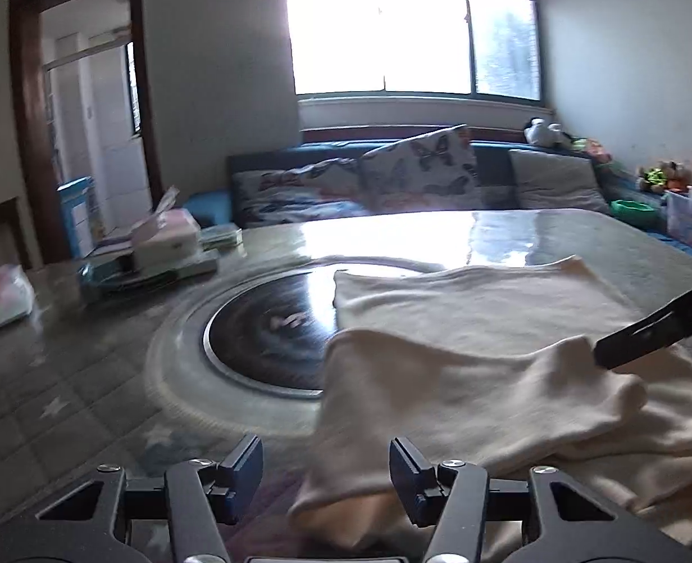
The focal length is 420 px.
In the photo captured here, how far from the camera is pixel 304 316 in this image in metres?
0.369

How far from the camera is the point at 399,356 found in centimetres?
21.9

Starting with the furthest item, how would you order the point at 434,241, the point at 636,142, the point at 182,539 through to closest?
the point at 636,142 → the point at 434,241 → the point at 182,539

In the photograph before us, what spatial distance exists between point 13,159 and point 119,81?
2322 millimetres

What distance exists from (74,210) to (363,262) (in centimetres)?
324.0

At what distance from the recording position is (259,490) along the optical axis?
7.18 inches

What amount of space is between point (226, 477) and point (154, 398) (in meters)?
0.193

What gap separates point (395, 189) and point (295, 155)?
52.8cm

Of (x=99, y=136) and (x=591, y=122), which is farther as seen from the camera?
(x=99, y=136)

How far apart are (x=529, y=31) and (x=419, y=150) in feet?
6.575

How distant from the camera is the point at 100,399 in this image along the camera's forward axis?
0.838 feet

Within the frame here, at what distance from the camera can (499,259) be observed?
0.482 metres

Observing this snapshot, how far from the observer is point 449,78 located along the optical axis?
9.415 ft

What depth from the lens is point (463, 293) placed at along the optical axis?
15.08 inches

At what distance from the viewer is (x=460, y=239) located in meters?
0.560

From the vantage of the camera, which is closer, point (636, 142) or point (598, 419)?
point (598, 419)

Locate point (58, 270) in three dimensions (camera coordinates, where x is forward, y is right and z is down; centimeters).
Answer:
(57.9, -47.8, -3.7)

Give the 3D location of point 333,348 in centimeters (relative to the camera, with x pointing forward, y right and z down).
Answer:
(21.3, -0.6, 3.4)

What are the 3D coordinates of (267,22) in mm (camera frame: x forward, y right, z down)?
(1906, -393, -1416)

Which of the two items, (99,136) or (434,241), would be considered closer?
(434,241)

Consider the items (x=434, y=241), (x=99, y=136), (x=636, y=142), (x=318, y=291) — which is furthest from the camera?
(x=99, y=136)

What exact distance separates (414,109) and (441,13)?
897 millimetres

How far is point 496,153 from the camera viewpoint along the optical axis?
220.4 cm
